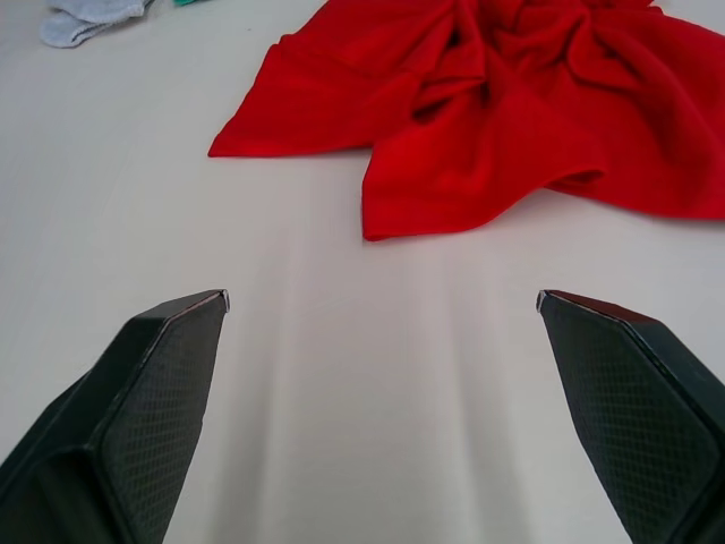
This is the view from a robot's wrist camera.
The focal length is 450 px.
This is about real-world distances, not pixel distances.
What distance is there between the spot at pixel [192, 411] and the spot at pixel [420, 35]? About 10.8 inches.
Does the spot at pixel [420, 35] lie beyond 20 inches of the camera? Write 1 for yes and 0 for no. 0
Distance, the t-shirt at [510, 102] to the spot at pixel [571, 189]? About 2.1 inches.
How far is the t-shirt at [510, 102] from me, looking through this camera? About 8.6 inches.
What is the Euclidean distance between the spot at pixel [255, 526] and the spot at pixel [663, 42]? About 11.9 inches.
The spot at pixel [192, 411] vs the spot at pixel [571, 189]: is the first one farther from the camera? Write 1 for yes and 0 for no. 0
